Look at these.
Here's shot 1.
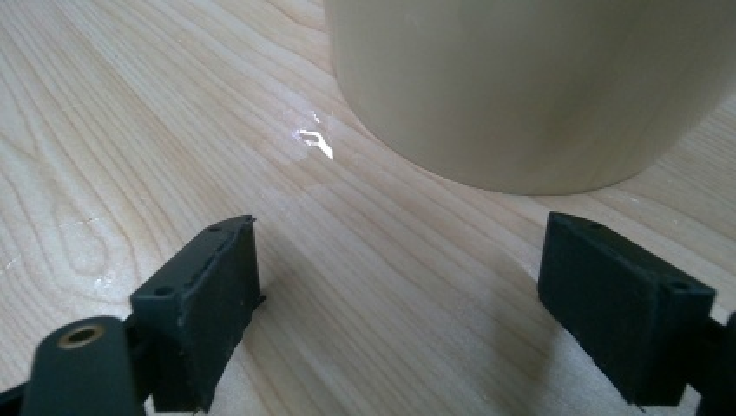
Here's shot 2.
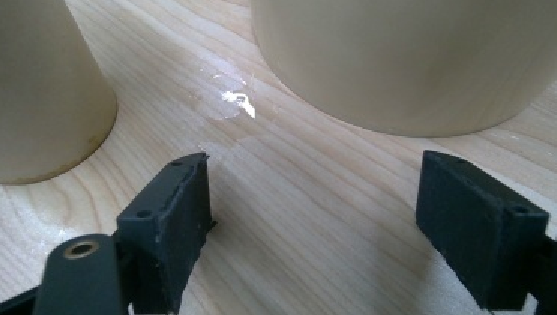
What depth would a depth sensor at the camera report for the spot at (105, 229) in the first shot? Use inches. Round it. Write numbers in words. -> four inches
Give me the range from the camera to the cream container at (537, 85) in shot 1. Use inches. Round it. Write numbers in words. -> three inches
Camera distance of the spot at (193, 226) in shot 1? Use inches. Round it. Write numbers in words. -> four inches
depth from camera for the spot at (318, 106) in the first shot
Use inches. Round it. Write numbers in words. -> five inches
